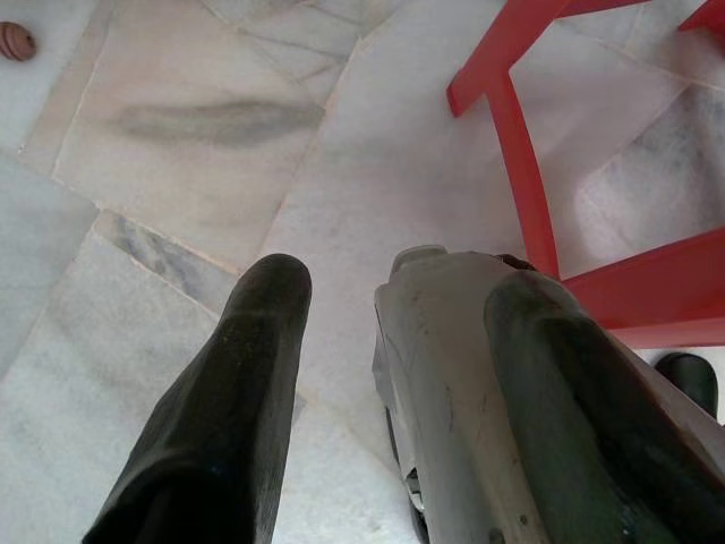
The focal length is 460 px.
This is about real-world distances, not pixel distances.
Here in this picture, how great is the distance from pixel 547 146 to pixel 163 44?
49.2 cm

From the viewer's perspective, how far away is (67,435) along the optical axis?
54.8 centimetres

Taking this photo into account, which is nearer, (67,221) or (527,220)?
(527,220)

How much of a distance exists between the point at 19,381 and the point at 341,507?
41.2 cm

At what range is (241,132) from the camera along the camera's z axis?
0.56 metres

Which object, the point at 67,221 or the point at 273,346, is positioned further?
the point at 67,221

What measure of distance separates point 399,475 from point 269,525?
50.4 cm

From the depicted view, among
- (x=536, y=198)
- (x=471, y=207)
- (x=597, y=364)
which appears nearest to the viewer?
(x=597, y=364)

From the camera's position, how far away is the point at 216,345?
0.07 m

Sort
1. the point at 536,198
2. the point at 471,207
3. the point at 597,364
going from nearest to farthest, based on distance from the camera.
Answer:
the point at 597,364 → the point at 536,198 → the point at 471,207

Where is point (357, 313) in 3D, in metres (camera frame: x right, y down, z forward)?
(-0.007, 0.049, 0.541)

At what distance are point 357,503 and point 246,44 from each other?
0.57 metres

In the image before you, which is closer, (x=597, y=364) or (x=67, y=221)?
(x=597, y=364)

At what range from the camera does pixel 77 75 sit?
0.58 meters

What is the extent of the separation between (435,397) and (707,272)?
0.21 metres

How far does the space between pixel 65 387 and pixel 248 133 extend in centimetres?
37.6

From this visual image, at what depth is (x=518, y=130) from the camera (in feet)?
1.34

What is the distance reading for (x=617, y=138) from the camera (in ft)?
1.82

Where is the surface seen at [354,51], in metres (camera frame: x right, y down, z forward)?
(-0.011, -0.271, 0.568)

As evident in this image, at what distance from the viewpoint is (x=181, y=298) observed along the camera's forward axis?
0.55m

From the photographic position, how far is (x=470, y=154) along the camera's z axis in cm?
55.2

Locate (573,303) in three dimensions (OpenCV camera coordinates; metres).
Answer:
(0.038, 0.006, 0.084)

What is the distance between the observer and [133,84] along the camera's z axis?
1.888ft
